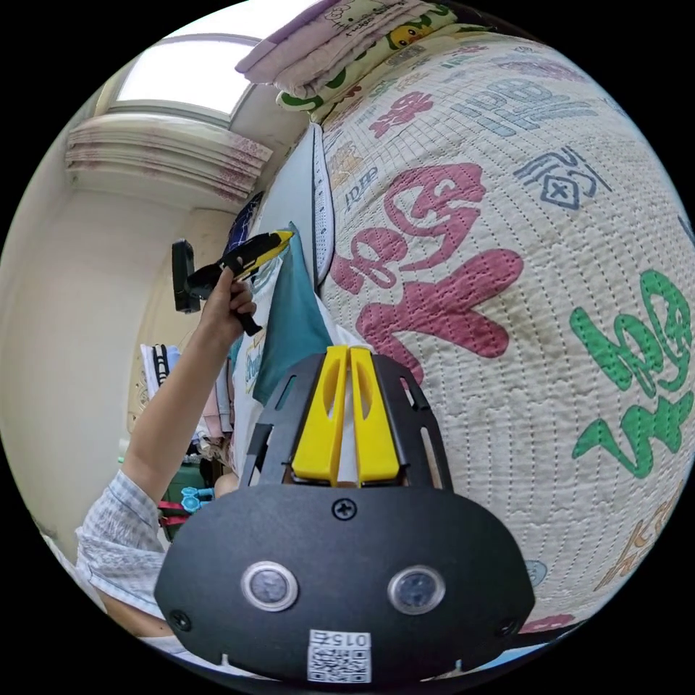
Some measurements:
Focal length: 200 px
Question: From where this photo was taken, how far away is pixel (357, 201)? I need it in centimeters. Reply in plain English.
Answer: The estimated depth of pixel (357, 201) from the camera is 24.8 cm.

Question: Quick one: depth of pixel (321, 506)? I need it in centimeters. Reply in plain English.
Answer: The camera sees pixel (321, 506) at a depth of 4.5 cm.

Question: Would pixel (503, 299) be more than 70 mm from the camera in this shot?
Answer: Yes.

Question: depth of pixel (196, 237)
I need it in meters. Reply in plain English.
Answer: Pixel (196, 237) lies at roughly 1.406 m from the camera.

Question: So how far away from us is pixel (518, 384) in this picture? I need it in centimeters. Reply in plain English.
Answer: Pixel (518, 384) sits 9.7 cm from the camera.

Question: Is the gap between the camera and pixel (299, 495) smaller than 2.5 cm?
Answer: No.

